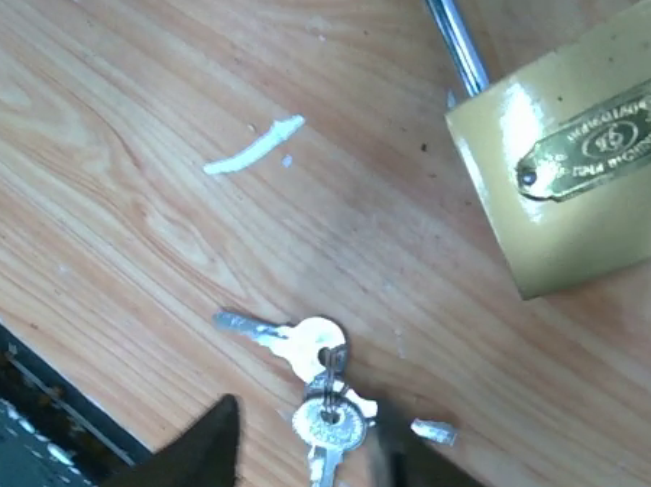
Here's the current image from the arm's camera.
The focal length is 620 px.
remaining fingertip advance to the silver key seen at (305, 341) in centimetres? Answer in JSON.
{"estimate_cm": 3.0}
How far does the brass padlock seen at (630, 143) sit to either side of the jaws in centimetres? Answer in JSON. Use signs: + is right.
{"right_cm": 6.2}
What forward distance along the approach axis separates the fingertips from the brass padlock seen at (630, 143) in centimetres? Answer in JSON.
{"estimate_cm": 2.1}
